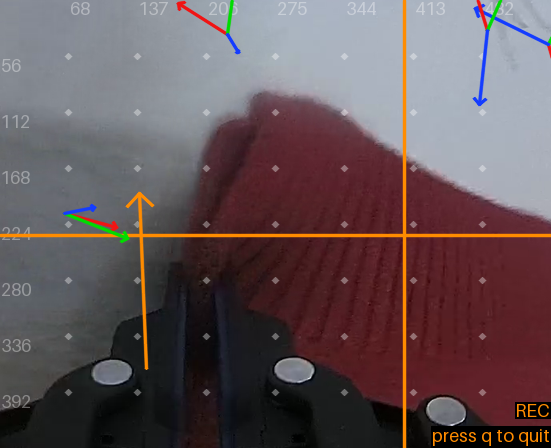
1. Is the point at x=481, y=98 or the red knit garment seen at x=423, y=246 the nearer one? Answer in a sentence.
That's the red knit garment seen at x=423, y=246.
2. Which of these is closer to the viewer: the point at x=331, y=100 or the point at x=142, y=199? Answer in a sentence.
The point at x=142, y=199 is closer to the camera.
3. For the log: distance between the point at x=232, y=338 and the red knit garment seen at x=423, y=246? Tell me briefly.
Best guess: 0.108 meters.
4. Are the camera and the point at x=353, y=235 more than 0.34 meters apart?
No.
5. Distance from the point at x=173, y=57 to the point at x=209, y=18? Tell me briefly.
0.020 meters
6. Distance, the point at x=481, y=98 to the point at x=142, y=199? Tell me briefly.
Just about 0.180 meters.
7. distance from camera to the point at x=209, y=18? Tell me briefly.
Depth: 0.137 meters.
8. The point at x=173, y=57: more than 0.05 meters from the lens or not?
Yes.
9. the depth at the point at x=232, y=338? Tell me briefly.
0.091 meters.
